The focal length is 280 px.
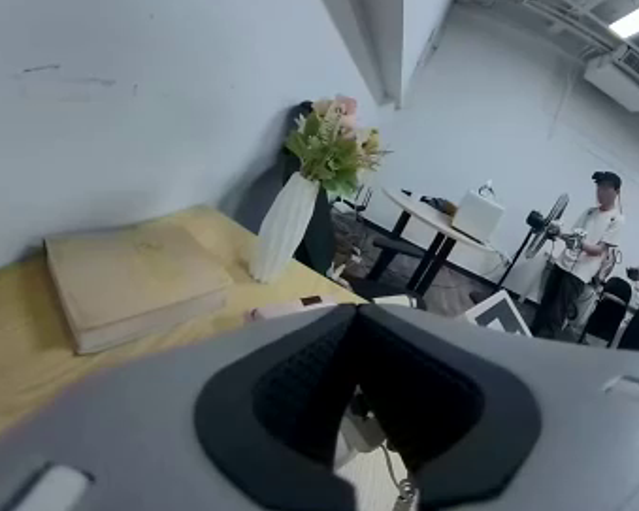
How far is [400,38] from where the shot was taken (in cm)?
90.4

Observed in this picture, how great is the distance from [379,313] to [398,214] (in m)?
3.374

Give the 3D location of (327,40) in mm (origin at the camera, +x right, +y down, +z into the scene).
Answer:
(7, -663, 718)

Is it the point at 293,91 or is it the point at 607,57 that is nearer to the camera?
the point at 293,91

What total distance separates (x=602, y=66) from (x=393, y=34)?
3.258 metres

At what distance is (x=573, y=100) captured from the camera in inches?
96.40

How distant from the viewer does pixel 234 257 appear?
57.9cm

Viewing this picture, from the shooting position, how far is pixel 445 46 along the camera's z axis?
261.4 cm

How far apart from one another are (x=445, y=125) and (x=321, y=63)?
2847mm

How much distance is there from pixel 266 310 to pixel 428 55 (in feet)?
11.985

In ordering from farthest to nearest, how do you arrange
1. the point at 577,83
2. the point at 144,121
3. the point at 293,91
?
the point at 577,83 → the point at 293,91 → the point at 144,121

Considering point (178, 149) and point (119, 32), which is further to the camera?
point (178, 149)

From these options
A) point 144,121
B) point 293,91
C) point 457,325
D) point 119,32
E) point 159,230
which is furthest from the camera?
point 293,91

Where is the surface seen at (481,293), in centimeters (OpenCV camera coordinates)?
(189.6, 53.5, 315.6)

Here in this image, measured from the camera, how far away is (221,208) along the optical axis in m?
0.791

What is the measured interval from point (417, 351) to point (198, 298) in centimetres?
37.1

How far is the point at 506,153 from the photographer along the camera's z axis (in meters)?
2.940

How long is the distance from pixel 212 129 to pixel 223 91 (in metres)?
0.085

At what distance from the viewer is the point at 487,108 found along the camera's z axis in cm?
279.0

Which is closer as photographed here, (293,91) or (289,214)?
(289,214)

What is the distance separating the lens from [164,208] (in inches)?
21.92

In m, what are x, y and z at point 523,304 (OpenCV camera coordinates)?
(2.639, 0.801, 3.329)

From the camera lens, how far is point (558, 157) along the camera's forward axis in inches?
109.44
